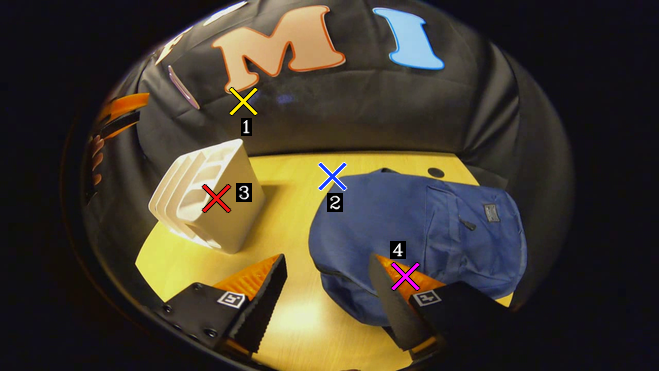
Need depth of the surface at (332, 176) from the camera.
0.469 m.
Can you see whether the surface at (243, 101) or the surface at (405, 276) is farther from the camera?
The surface at (243, 101).
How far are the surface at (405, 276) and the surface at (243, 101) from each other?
0.593 m.
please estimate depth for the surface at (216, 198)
0.258 m.
